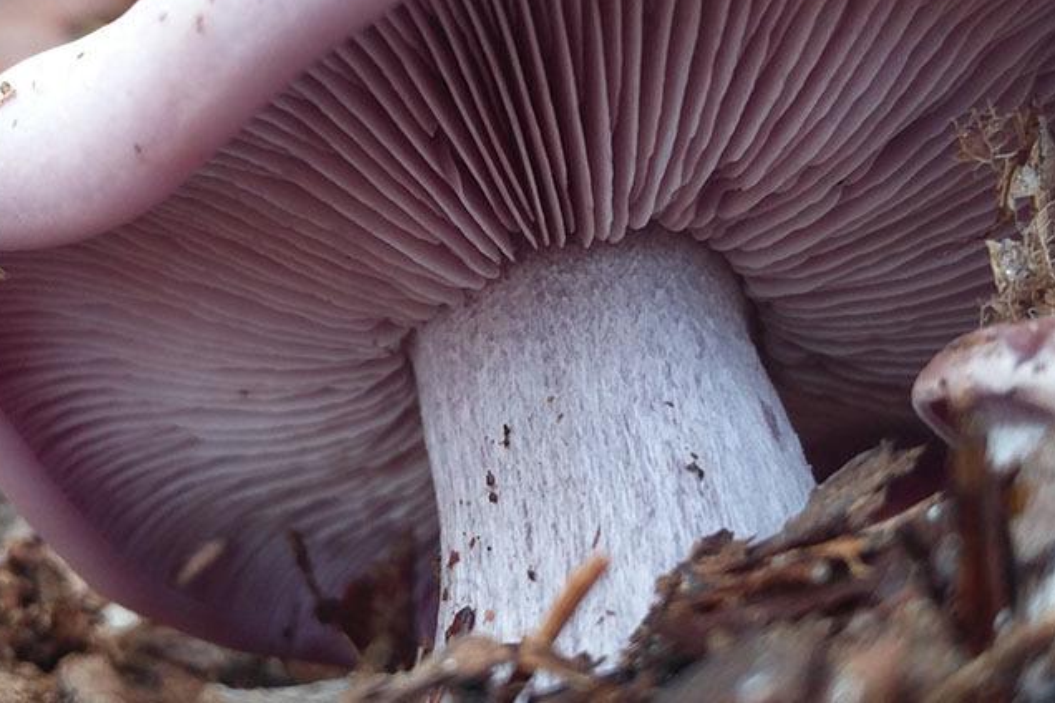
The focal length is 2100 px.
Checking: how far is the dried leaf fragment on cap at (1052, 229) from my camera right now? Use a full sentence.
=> Seen from the camera, the dried leaf fragment on cap at (1052, 229) lies at a depth of 13.4 centimeters.
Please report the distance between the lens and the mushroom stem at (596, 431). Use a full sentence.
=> The z-distance from the camera to the mushroom stem at (596, 431) is 14.6 centimeters.
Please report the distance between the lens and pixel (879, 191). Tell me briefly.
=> Pixel (879, 191) lies at roughly 15.2 centimeters from the camera.
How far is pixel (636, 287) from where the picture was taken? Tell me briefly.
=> The camera's distance to pixel (636, 287) comes out to 15.0 centimeters.
